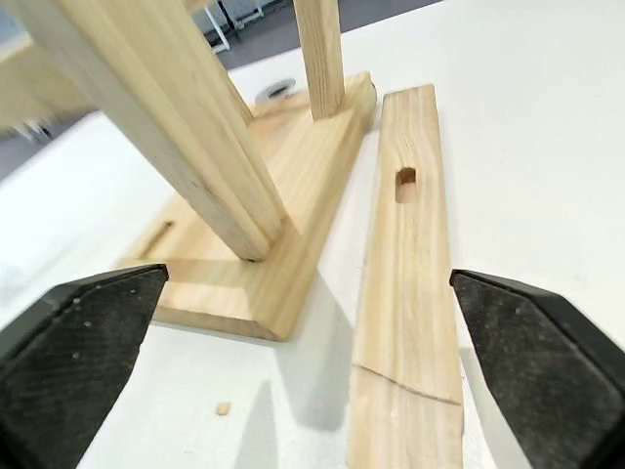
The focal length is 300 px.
between the spot at pixel 219,296 and the spot at pixel 391,352 which is further from camera
Answer:
I'd go with the spot at pixel 219,296.
Please tell me whether the loose leg at 402,294 or the spot at pixel 578,363 is farther from the camera.
Answer:
It would be the loose leg at 402,294.
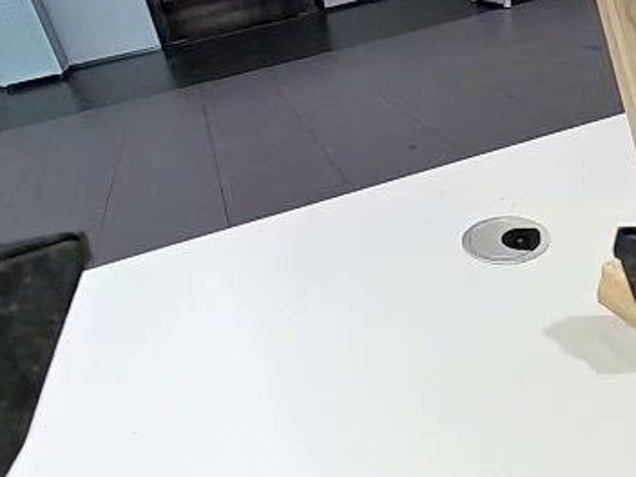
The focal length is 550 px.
between the spot at pixel 305,349 and the spot at pixel 109,283 which is further from camera
Answer:
I'd go with the spot at pixel 109,283.
Please tell me whether the spot at pixel 490,162 or the spot at pixel 250,394 is farther from the camera.
Answer:
It would be the spot at pixel 490,162.
